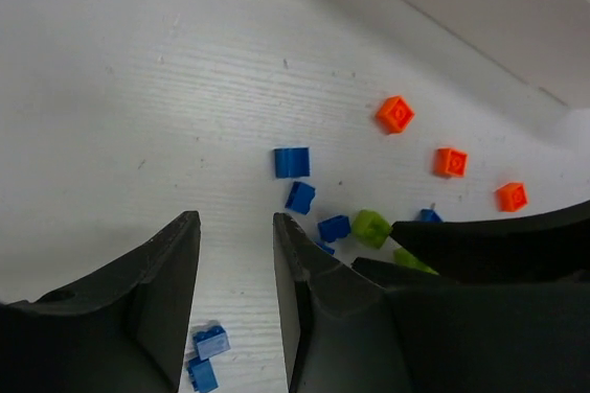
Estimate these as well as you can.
Q: To reach the blue brick at pixel (209,342) starting at the green brick at pixel (370,228), which would be the wrong way to move in the image, left or right?
A: right
Q: In 'from the camera, the blue brick at pixel (209,342) is on the ___ of the green brick at pixel (370,228)', which option is incorrect, right or left?
A: right
